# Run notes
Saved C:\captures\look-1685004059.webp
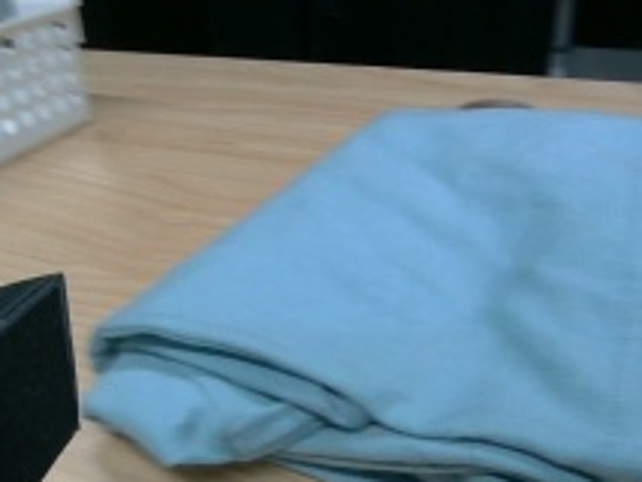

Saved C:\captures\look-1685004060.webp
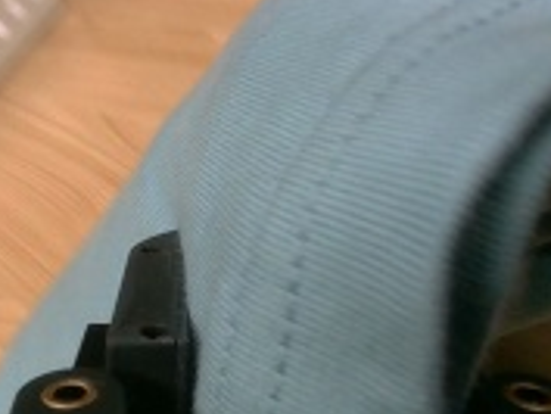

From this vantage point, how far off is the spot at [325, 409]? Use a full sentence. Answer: Relative to the camera, the spot at [325, 409] sits at a depth of 6.5 cm.
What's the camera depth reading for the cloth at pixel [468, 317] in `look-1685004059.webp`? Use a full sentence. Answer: Along the camera's viewing axis, the cloth at pixel [468, 317] in `look-1685004059.webp` is 20.7 cm out.
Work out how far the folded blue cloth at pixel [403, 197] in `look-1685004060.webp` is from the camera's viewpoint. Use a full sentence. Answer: The folded blue cloth at pixel [403, 197] in `look-1685004060.webp` is at a depth of 6.2 cm.
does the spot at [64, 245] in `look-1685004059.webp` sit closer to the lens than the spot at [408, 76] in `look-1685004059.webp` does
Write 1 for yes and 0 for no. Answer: 1
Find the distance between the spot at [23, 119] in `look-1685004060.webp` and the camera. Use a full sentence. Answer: The camera is separated from the spot at [23, 119] in `look-1685004060.webp` by 34.8 cm.
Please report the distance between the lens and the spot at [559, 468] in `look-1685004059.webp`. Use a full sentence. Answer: The spot at [559, 468] in `look-1685004059.webp` appears at a camera distance of 15.1 cm.
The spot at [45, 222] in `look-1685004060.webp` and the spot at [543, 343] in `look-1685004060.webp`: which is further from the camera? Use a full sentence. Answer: Comparing the spot at [45, 222] in `look-1685004060.webp` with the spot at [543, 343] in `look-1685004060.webp`, the object at greater depth is the spot at [45, 222] in `look-1685004060.webp`.
